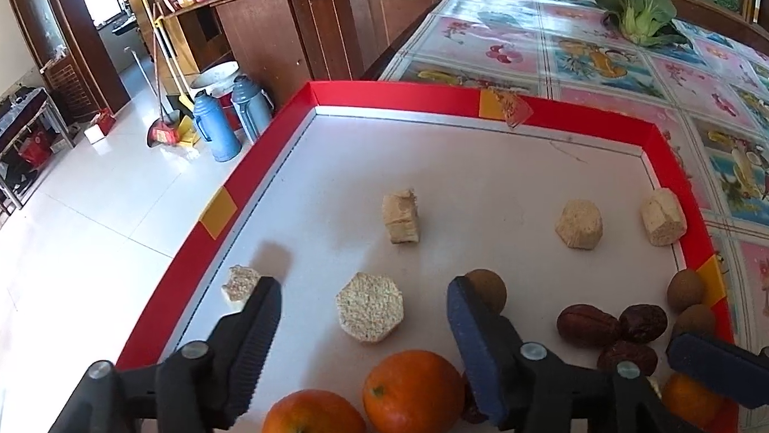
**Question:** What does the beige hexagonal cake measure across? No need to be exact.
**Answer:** 26 mm

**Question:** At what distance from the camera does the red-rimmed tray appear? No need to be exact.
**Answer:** 208 mm

